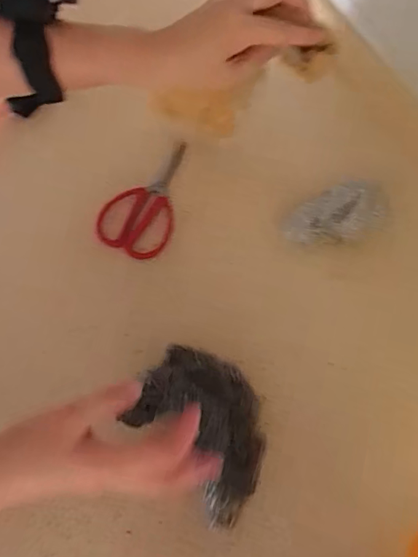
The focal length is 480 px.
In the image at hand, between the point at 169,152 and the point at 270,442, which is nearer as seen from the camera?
the point at 270,442

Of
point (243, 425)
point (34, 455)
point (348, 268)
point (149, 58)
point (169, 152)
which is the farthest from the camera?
point (169, 152)

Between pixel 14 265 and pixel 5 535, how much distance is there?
0.253m

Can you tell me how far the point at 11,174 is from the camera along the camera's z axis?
54.1 cm

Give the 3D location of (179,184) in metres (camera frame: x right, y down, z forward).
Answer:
(-0.031, -0.105, 0.521)

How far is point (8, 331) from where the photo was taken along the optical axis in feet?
1.677

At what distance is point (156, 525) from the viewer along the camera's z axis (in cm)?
42.8

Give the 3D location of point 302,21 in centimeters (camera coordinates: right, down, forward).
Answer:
(7.7, -21.3, 37.4)

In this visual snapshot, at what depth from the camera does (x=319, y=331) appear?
462mm

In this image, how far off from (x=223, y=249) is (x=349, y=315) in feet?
0.476

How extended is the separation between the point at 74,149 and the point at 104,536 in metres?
0.387

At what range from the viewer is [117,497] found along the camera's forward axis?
439 mm

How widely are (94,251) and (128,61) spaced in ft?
0.742

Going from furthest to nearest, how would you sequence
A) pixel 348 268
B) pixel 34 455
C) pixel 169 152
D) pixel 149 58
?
pixel 169 152 > pixel 348 268 > pixel 149 58 > pixel 34 455

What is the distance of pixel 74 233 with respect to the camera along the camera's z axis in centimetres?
54.0

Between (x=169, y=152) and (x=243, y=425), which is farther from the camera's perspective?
(x=169, y=152)

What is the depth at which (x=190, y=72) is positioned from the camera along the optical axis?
37.7cm

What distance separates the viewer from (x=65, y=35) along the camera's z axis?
0.362 m

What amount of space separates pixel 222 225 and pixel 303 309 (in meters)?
0.123

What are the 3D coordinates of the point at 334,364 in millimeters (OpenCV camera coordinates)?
(120, 80, 453)

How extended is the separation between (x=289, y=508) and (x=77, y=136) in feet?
1.434

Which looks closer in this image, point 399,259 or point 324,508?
point 324,508

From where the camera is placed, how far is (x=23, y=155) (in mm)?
543
